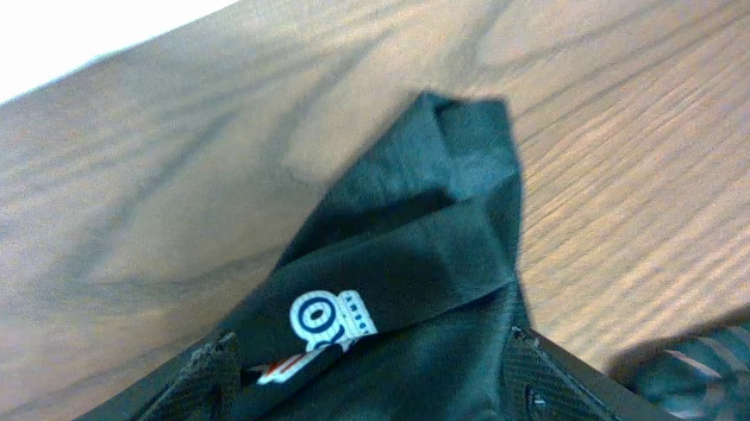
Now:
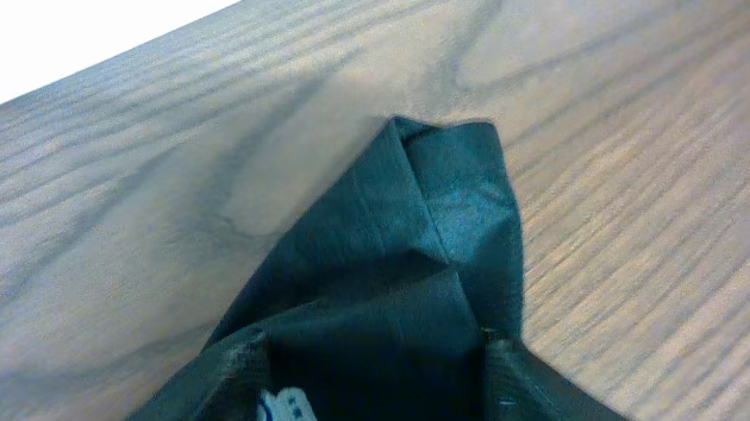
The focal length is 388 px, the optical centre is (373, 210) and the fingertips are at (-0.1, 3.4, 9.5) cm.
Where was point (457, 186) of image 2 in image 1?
[475, 149]
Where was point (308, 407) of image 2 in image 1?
[361, 303]
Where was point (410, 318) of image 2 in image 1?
[444, 240]
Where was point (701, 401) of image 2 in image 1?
[645, 317]
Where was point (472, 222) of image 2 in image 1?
[486, 176]
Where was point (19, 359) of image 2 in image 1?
[131, 270]
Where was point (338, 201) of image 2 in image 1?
[381, 158]
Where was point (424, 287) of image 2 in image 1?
[454, 219]
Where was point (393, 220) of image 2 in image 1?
[425, 172]
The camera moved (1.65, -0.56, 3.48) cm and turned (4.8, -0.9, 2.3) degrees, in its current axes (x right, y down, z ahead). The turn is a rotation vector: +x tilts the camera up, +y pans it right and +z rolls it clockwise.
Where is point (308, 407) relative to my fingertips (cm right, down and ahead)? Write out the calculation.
Match in image 1: (361, 303)
Lens distortion: small
Corrected for the turn = (361, 303) rotated by (-4.8, 0.9, -2.3) degrees = (371, 338)
Shift in y = 338 − 407 = -69 px
Pixels from centre = 338 − 210 = 128 px
Depth = (focal length × move down − pixels from centre × move ahead) / shift = (388 × (-0.56) − 128 × 3.48) / (-69) = (-217.28 − 445.44) / (-69) = -662.72 / (-69) = 9.6 cm
Right of the camera = (x − centre x) × depth / focal length = (308 − 373) × 9.6 / 388 = -1.6 cm
Down from the camera = (y − centre y) × depth / focal length = (407 − 210) × 9.6 / 388 = 4.9 cm
From the fingertips = (right, down, depth) − fingertips = (-1.6, 4.9, 9.6) − (-0.1, 3.4, 9.5) = (-1.5, 1.5, 0.1) cm
Would closing now pinch that exact spot? maybe
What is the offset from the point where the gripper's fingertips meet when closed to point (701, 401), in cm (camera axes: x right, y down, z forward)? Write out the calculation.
Match in image 1: (645, 317)
Lens distortion: small
Corrected for the turn = (645, 317) rotated by (-4.8, 0.9, -2.3) degrees = (666, 343)
Shift in y = 343 − 401 = -58 px
Pixels from centre = 343 − 210 = 133 px
Depth = (focal length × move down − pixels from centre × move ahead) / shift = (388 × (-0.56) − 133 × 3.48) / (-58) = (-217.28 − 462.84) / (-58) = -680.12 / (-58) = 11.7 cm
Right of the camera = (x − centre x) × depth / focal length = (701 − 373) × 11.7 / 388 = 9.9 cm
Down from the camera = (y − centre y) × depth / focal length = (401 − 210) × 11.7 / 388 = 5.8 cm
From the fingertips = (right, down, depth) − fingertips = (9.9, 5.8, 11.7) − (-0.1, 3.4, 9.5) = (10.0, 2.4, 2.2) cm
Would closing now pinch that exact spot? no
